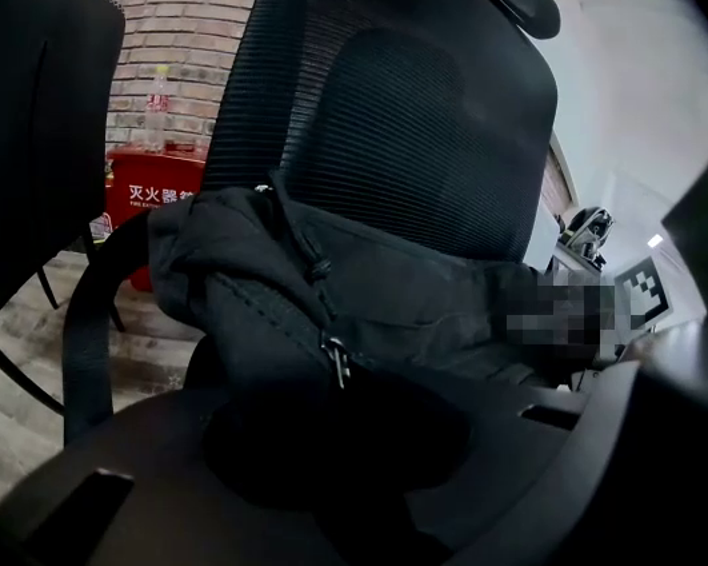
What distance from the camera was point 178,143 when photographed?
0.381m

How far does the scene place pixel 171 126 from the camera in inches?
14.68

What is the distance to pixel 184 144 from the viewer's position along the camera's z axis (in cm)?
39.6

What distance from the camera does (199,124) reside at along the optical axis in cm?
41.5

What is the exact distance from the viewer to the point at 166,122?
0.356 metres

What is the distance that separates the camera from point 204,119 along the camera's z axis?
0.411 meters

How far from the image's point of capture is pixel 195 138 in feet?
1.429

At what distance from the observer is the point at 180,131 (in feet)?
1.310

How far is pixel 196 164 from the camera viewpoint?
14.42 inches
